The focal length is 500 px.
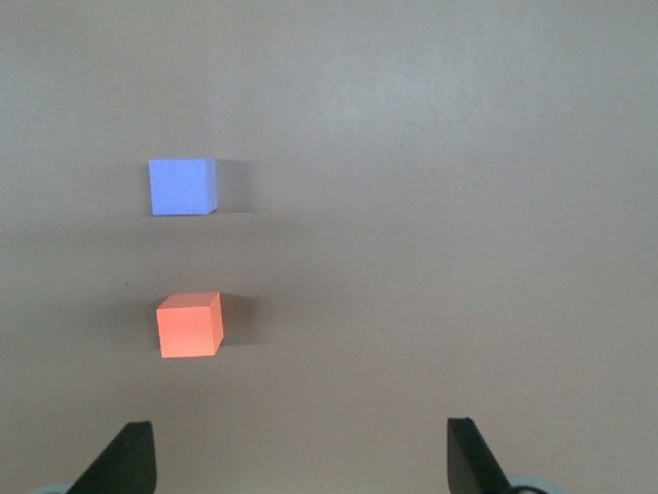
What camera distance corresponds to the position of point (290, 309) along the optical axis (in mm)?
634

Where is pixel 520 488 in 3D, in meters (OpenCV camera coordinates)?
(0.042, 0.053, 0.108)

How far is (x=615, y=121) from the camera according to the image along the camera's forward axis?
0.59 m

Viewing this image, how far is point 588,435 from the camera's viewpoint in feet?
2.22

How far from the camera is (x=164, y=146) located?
588 mm

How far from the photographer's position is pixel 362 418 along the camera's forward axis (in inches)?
26.23

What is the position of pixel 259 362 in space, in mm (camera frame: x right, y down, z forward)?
(-90, 150, 648)

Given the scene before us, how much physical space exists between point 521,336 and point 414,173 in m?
0.26

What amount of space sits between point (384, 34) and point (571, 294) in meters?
0.40

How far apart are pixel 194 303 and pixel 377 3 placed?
0.41 metres

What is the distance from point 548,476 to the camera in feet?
2.26

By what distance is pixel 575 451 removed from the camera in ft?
2.24

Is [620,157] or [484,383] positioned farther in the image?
[484,383]

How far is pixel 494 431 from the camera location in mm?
673

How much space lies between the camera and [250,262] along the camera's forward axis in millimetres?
620

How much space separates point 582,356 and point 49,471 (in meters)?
0.73

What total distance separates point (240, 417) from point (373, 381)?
0.605 ft

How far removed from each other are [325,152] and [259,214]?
11.0 cm

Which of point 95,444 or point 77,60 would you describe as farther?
point 95,444

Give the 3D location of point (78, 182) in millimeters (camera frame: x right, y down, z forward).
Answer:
(-300, -77, 595)
